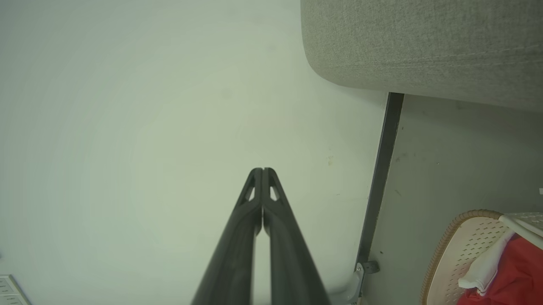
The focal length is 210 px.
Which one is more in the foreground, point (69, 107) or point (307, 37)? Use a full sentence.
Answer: Looking at point (69, 107) and point (307, 37), the camera sits closer to point (307, 37).
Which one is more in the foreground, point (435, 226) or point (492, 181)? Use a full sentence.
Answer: Looking at point (435, 226) and point (492, 181), the camera sits closer to point (492, 181).
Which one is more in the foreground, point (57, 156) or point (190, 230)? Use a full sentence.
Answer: Looking at point (57, 156) and point (190, 230), the camera sits closer to point (57, 156).
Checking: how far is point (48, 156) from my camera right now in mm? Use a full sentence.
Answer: In camera coordinates, point (48, 156) has a depth of 517 millimeters.
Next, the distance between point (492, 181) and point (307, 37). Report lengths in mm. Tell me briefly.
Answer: Straight-line distance, point (492, 181) to point (307, 37): 483 millimeters.
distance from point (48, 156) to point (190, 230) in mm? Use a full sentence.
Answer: Point (48, 156) and point (190, 230) are 434 millimeters apart.
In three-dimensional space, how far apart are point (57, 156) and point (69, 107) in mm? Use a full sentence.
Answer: A straight line from point (57, 156) to point (69, 107) would be 142 millimeters long.
